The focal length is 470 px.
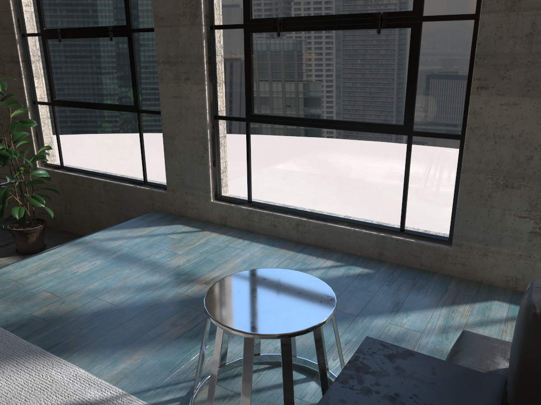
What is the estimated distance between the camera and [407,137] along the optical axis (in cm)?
276

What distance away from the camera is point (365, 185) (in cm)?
298

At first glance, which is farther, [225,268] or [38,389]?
[225,268]

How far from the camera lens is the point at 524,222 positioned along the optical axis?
8.14 feet

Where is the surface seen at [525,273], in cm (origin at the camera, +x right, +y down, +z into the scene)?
(139, 39, 255)

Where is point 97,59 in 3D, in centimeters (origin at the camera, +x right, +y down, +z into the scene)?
(-147, -121, 397)

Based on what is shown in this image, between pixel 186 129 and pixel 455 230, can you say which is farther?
pixel 186 129

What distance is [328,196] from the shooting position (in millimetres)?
3146

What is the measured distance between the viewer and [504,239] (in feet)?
8.39

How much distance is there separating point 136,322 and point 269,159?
4.91ft

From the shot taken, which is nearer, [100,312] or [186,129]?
[100,312]

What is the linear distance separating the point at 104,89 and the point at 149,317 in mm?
2416

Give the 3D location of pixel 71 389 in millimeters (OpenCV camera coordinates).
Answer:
(-784, 739, 1848)

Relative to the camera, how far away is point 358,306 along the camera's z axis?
8.01ft

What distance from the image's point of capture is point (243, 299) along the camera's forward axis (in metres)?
1.57

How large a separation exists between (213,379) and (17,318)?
140cm

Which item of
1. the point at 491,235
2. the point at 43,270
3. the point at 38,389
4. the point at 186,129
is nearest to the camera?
the point at 38,389

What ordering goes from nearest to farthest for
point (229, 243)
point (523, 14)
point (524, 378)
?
point (524, 378)
point (523, 14)
point (229, 243)

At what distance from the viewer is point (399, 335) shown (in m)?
2.20

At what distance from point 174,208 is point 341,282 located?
1.71m

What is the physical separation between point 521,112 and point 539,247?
28.2 inches

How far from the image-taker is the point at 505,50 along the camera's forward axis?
232cm

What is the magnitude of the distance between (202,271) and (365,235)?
3.46 feet
